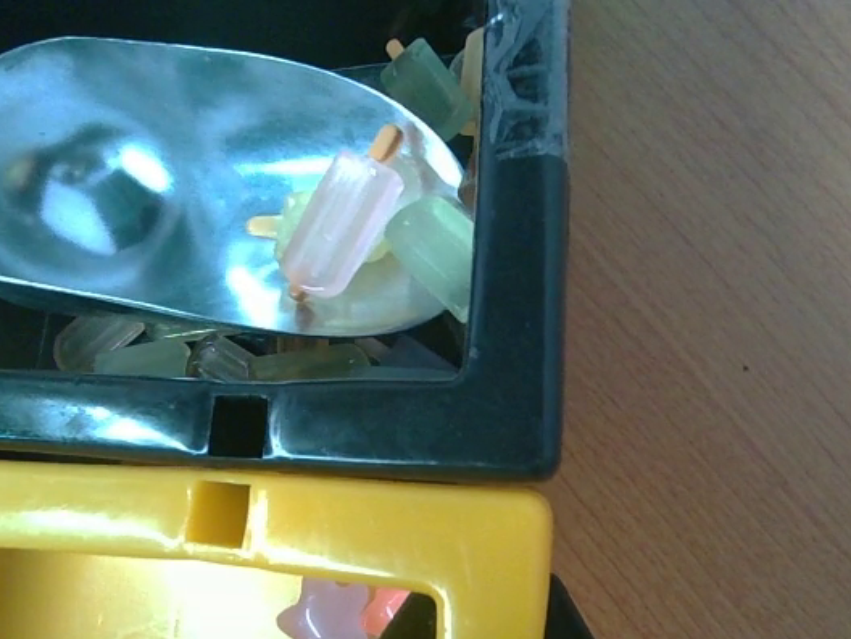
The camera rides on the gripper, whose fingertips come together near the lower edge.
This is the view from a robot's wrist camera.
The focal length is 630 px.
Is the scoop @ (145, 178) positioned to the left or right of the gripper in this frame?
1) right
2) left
2
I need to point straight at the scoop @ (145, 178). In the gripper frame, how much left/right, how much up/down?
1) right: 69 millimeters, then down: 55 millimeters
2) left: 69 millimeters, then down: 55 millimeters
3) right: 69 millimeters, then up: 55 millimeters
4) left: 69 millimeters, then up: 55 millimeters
4
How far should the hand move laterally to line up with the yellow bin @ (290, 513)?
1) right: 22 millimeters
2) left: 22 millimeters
2
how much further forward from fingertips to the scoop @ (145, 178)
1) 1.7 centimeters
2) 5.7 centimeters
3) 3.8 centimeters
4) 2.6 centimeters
2
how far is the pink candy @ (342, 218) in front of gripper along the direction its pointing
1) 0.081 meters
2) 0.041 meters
2
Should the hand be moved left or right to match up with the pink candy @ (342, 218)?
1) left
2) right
1
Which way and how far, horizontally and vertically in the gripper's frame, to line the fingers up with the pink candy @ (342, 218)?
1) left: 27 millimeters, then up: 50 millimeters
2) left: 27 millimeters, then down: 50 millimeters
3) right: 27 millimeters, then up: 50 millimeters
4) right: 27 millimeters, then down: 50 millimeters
1
